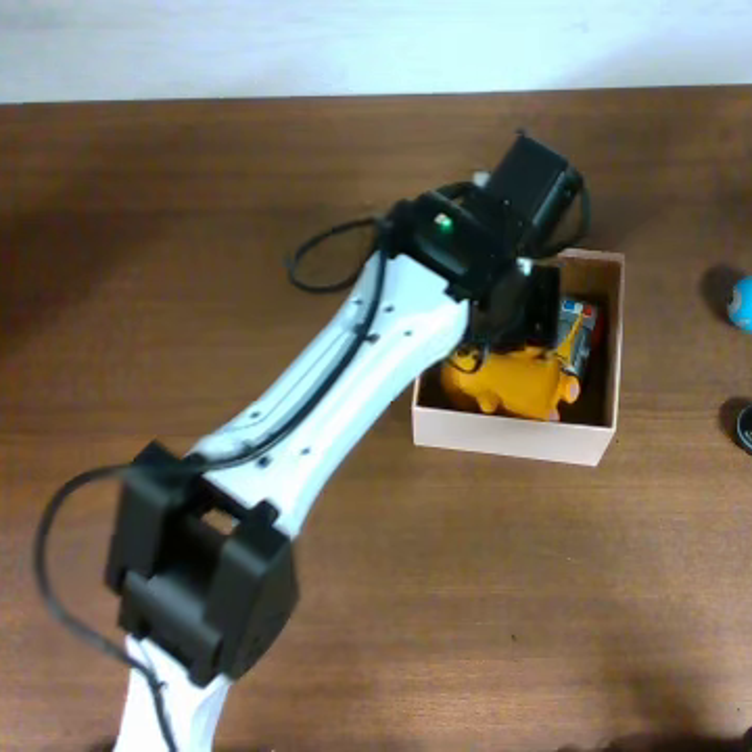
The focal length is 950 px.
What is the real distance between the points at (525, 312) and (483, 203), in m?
0.124
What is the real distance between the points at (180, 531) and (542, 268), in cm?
35.8
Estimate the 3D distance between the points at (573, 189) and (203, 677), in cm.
39.2
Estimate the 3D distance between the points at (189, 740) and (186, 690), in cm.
7.7
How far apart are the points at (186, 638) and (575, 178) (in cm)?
38.5
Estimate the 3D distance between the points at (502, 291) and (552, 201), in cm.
10.0
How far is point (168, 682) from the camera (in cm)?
55.4
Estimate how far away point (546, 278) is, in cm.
74.2
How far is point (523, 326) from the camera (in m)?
0.741
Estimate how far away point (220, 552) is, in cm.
52.2
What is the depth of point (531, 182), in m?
0.627
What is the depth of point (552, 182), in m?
0.633
